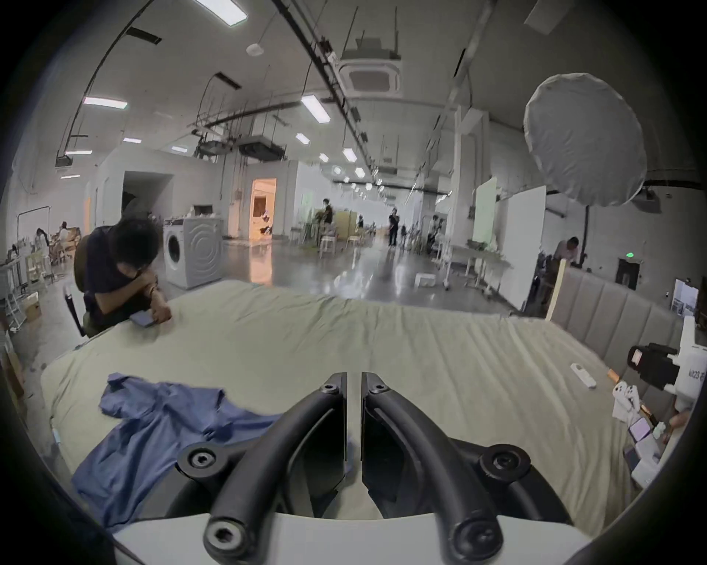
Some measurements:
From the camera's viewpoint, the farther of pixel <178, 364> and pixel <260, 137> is pixel <260, 137>.
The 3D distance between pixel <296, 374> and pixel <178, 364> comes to 31.8 centimetres.
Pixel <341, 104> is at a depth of 350.4 centimetres.
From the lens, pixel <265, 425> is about 30.3 centimetres away.
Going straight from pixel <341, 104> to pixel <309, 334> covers 499.1 centimetres.
